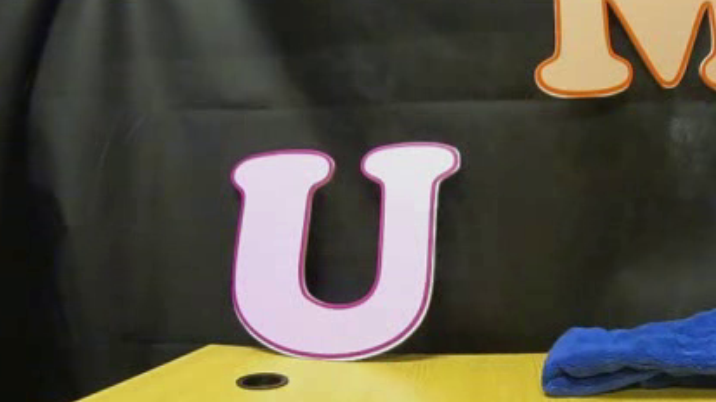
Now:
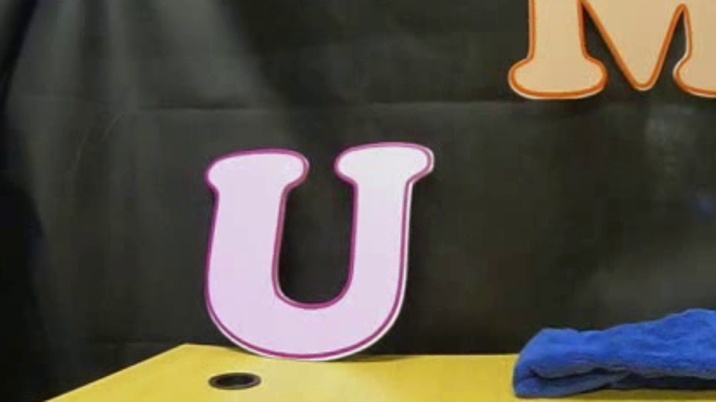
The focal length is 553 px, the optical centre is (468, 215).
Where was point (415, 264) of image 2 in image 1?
[442, 263]
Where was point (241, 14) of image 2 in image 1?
[265, 15]
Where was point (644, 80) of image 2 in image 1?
[670, 78]
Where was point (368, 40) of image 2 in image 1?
[393, 40]
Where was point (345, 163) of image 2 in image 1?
[372, 163]
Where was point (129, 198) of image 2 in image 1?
[154, 199]
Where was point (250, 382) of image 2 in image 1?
[277, 382]
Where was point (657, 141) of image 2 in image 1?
[683, 138]
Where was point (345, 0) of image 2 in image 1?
[369, 0]
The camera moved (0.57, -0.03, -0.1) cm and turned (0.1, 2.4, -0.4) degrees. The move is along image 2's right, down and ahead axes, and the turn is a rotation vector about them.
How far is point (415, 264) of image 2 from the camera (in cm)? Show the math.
Same point in image 1: (442, 263)
Lens distortion: small
Without the rotation = (442, 263) rotated by (-0.1, -2.4, 0.4) degrees = (418, 264)
Disparity in x = 418 − 415 = 3 px, too small to triangulate
Estimated depth ≈ 66.6 cm
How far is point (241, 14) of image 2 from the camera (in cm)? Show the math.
Same point in image 1: (265, 15)
Lens distortion: too large to triangulate
Estimated depth ≈ 66.5 cm
